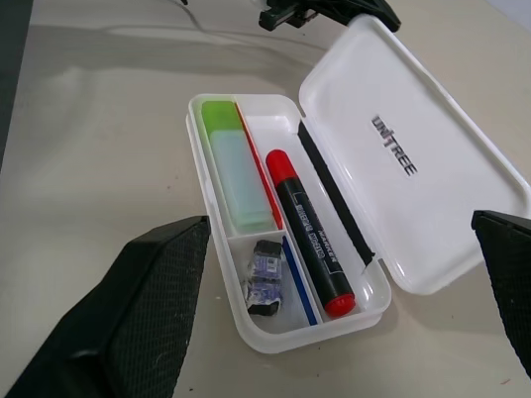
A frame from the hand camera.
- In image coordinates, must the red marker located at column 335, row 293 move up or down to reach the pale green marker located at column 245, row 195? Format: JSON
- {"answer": "up"}
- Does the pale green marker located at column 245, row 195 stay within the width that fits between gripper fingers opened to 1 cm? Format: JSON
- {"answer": false}
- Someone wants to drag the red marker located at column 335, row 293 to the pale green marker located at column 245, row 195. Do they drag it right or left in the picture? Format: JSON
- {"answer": "left"}
